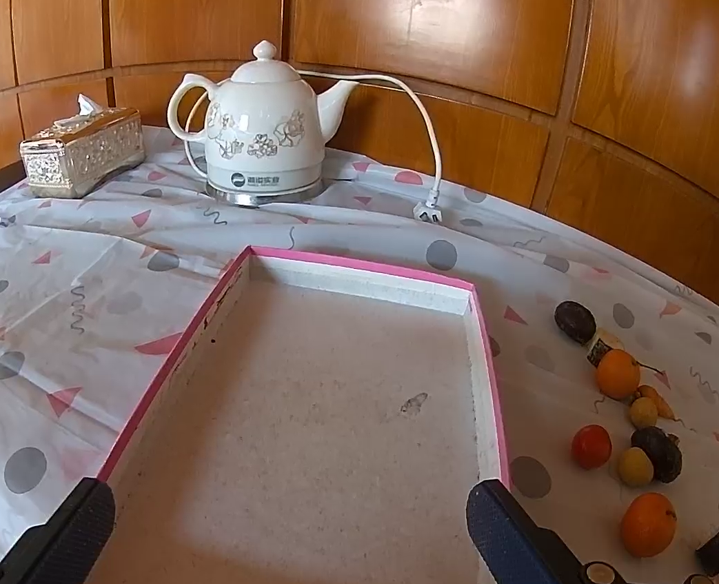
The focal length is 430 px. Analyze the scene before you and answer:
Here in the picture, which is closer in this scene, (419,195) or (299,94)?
(299,94)

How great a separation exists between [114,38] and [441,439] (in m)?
0.84

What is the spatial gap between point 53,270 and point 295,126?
0.31 meters

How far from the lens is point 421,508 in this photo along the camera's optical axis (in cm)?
19.9

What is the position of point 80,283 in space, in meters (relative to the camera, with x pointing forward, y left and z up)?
(0.328, 0.252, 0.016)

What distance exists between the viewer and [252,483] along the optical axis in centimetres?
19.6

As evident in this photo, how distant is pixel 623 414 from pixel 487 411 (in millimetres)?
159

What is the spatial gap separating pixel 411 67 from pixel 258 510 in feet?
1.79

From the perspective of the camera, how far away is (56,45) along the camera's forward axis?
2.071ft

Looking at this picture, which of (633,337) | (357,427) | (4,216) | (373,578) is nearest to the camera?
(373,578)

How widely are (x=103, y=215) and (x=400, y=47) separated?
442mm

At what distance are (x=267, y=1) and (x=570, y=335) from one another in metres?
0.59

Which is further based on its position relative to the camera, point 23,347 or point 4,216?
point 4,216

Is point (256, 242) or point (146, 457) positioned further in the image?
point (256, 242)

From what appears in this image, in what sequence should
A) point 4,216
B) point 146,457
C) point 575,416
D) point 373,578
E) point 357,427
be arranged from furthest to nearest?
point 4,216 > point 575,416 > point 357,427 > point 146,457 > point 373,578

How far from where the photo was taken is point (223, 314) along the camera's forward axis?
29.7 centimetres

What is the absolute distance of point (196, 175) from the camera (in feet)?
1.85

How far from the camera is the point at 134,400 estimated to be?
0.750ft

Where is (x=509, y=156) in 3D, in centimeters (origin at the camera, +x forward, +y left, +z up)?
(53.3, -20.8, 18.8)

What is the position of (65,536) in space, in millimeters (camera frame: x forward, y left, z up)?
(62, 61, -51)

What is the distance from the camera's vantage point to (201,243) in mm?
398

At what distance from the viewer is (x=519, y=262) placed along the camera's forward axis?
0.42 m

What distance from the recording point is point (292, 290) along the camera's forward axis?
0.34 m
